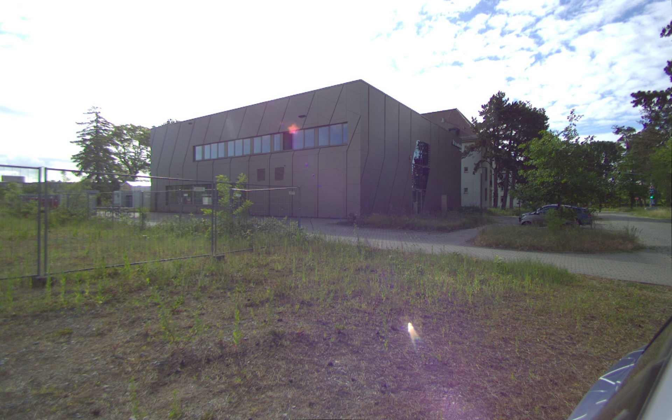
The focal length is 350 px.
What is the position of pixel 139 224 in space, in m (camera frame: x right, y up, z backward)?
(-9.98, -0.92, -18.02)

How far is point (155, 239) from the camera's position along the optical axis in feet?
38.3

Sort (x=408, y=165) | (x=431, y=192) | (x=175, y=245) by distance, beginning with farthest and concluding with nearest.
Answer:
(x=431, y=192) → (x=408, y=165) → (x=175, y=245)

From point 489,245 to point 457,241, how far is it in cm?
128

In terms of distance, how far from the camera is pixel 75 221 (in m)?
20.0

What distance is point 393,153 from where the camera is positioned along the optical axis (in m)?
29.9

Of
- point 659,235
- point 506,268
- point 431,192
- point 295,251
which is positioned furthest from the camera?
point 431,192

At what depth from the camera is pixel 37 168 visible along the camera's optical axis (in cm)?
608

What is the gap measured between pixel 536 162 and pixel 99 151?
276ft

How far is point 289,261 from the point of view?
27.5 feet

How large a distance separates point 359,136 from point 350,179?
310 centimetres

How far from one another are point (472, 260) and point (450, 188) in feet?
122

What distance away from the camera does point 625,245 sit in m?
12.0

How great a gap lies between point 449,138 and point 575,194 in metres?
27.4

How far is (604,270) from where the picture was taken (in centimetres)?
783

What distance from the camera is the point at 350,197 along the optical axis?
2578cm

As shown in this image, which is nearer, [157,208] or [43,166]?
[43,166]

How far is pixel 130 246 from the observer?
1049cm

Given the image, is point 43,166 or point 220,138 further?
point 220,138

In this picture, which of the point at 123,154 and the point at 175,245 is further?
the point at 123,154

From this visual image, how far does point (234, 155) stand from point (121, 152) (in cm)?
5893

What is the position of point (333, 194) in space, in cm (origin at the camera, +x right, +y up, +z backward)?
(16, 84, -2666)

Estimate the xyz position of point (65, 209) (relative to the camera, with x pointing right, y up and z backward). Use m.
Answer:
(-17.76, -0.23, -23.21)
